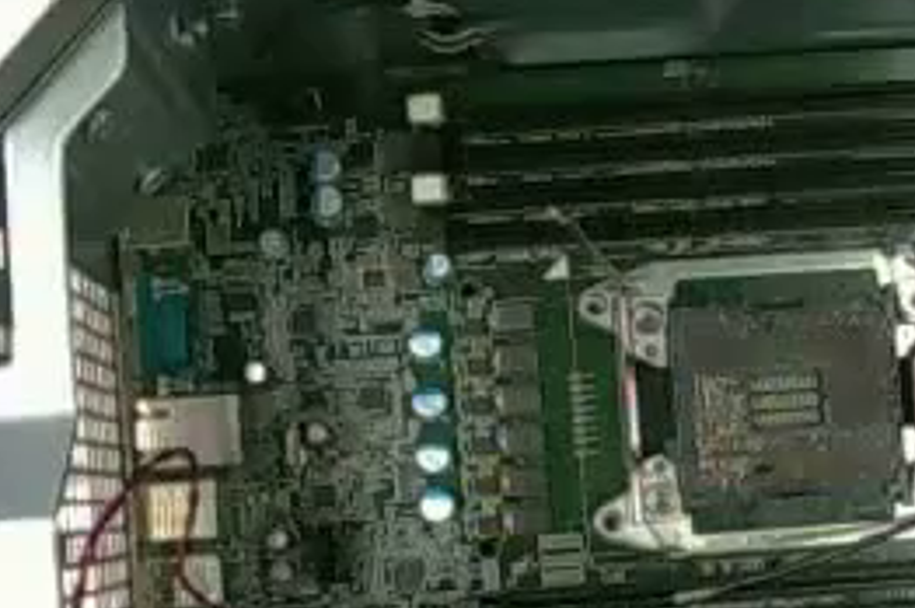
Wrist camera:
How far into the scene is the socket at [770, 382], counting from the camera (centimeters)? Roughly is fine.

36 centimeters

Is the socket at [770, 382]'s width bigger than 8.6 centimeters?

nope

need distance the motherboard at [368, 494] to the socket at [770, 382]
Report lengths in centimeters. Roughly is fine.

11 centimeters

